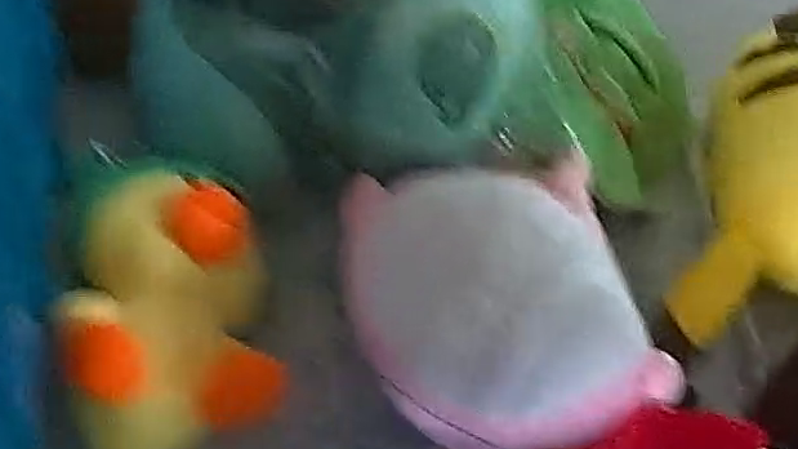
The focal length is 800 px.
how wide would u say the pink plush toy located at (x=494, y=315) is
[1] 13 centimetres [2] 27 centimetres
[1]
Guess how far the pink plush toy located at (x=494, y=315) is from the lens.
[1] 37 centimetres [2] 23 centimetres
[1]
